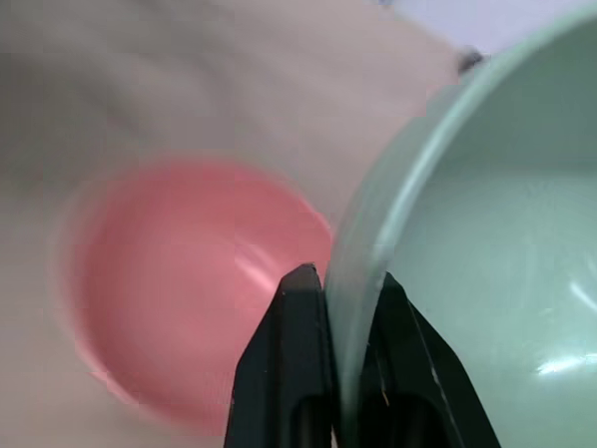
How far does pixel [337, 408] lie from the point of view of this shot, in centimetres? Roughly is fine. About 6 cm.
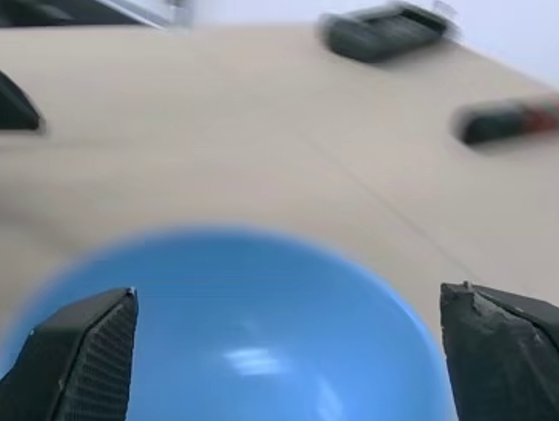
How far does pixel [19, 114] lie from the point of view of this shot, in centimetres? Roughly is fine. About 26 cm.
